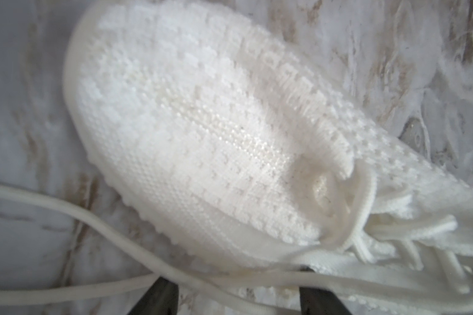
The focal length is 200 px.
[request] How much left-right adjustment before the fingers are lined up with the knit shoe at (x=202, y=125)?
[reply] 10 millimetres to the left.
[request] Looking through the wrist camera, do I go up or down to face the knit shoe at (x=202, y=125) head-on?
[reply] Up.
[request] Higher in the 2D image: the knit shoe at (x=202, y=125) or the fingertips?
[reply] The knit shoe at (x=202, y=125).
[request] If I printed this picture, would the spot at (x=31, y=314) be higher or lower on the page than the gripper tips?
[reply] Lower.
